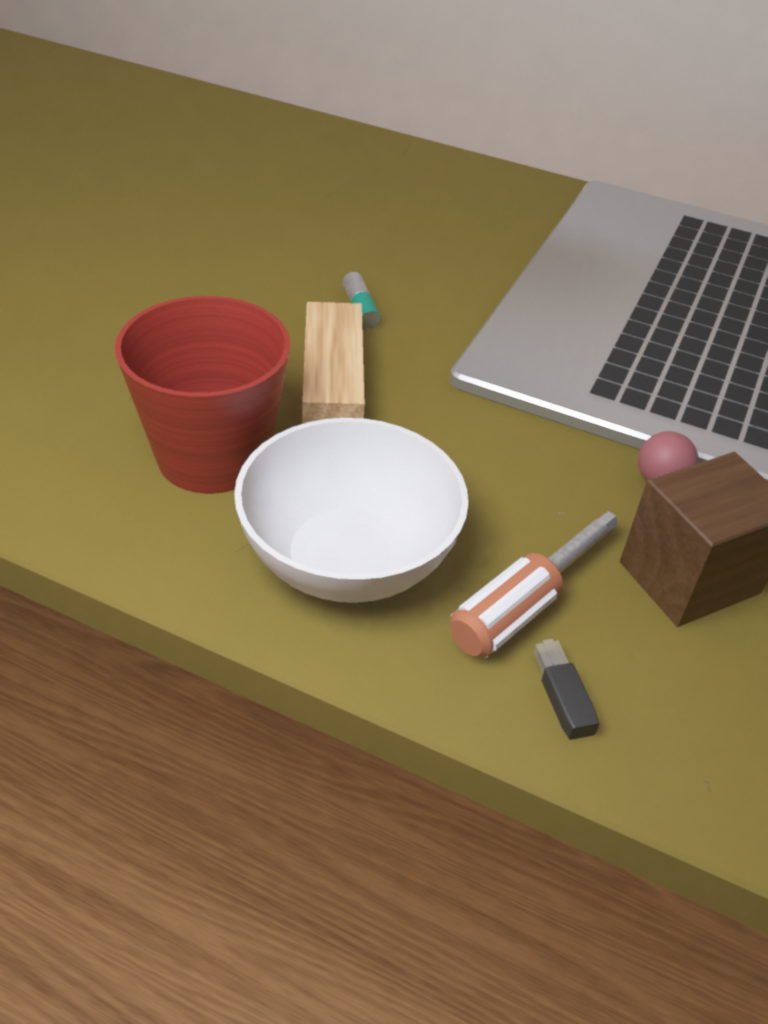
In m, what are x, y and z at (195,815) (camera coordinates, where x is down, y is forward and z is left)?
(0.374, 1.203, 0.232)

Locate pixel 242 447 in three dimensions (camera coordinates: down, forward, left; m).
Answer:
(-0.034, 0.515, 0.075)

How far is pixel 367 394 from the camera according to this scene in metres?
0.609

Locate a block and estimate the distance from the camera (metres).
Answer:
[333, 362], 0.580 metres

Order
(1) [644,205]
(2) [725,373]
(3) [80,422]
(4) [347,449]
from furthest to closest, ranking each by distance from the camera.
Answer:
(1) [644,205]
(2) [725,373]
(3) [80,422]
(4) [347,449]

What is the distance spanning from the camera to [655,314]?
670 mm

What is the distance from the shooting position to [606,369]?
62.1cm

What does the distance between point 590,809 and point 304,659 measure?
0.145 metres

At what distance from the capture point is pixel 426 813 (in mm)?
1224

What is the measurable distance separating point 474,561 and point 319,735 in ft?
2.748

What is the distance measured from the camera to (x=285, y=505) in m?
0.513

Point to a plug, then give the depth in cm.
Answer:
[566, 691], 44.3 cm

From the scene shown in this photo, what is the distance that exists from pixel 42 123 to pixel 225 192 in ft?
0.667

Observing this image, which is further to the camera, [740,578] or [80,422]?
[80,422]

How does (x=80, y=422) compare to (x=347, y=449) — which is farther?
(x=80, y=422)

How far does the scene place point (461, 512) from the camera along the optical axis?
471 mm

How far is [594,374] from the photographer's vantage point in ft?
2.027

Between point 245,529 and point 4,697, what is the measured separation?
3.246 feet

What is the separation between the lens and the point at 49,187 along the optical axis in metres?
0.773
